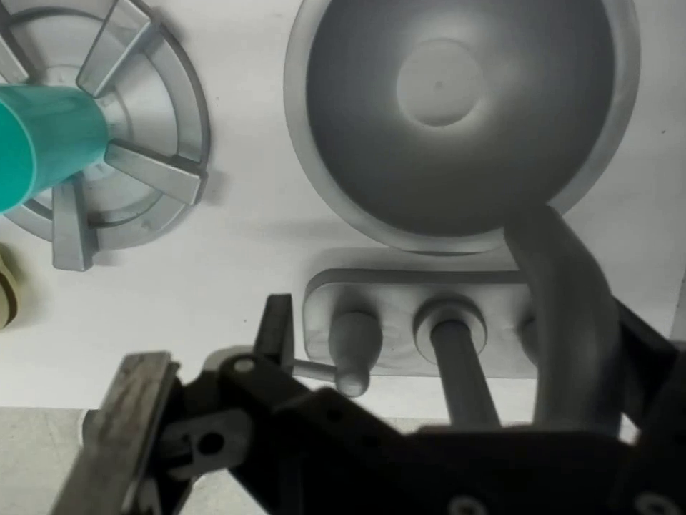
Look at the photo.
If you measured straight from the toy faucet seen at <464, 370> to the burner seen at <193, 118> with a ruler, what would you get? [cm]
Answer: Roughly 17.7 cm in a straight line.
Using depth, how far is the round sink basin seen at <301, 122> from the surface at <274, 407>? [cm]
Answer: Looks like 17.7 cm.
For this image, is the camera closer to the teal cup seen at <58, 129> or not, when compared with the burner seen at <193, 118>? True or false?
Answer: true
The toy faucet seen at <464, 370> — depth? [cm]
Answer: 23.0 cm, roughly.
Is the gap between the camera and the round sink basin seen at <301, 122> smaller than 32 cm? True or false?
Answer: true
